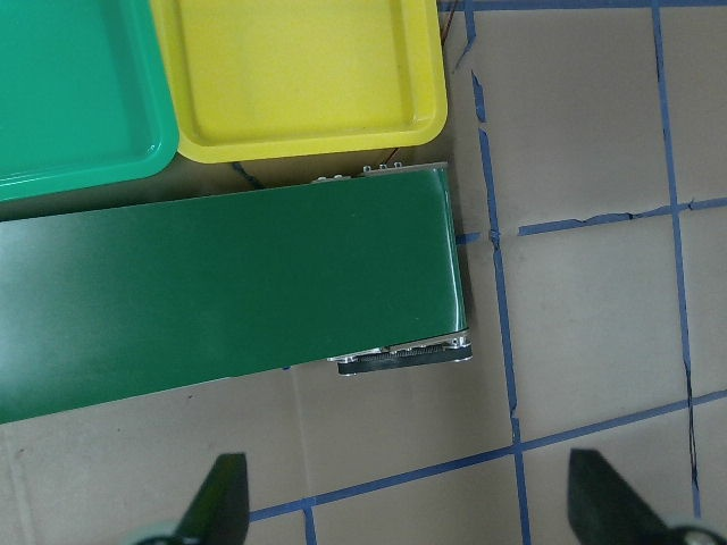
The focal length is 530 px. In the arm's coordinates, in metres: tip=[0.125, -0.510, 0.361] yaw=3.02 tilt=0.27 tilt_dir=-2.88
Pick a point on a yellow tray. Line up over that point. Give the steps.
Yellow tray: at (276, 78)
Going straight down, the gripper lands at: (295, 345)
Offset right in the picture ≈ -0.007 m
Offset up in the picture ≈ 0.246 m
Picture right, in the arm's axes = (cos(yaw), sin(yaw)) = (cos(3.02), sin(3.02)) = (-0.993, 0.121)
Picture up, in the arm's axes = (-sin(yaw), cos(yaw)) = (-0.121, -0.993)
Move = offset right × picture right + offset up × picture up = -0.007 × (-0.993, 0.121) + 0.246 × (-0.121, -0.993) = (-0.023, -0.245) m
Target = tip + move = (0.125, -0.510) + (-0.023, -0.245) = (0.102, -0.755) m
Length of the move = √((-0.023)² + (-0.245)²) = 0.246 m
Lined up before moving (within 0.02 m)? 0.246 ≥ 0.02, so no
